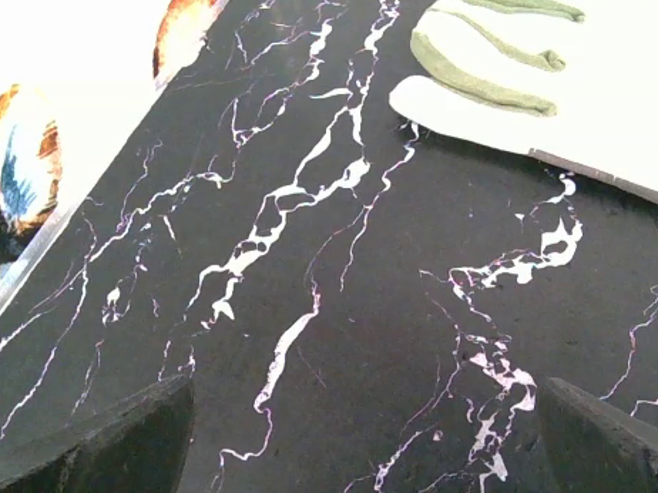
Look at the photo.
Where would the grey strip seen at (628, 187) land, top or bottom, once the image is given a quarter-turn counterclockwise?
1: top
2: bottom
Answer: 1
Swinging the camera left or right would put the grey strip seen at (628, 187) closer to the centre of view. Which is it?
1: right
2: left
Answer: 1
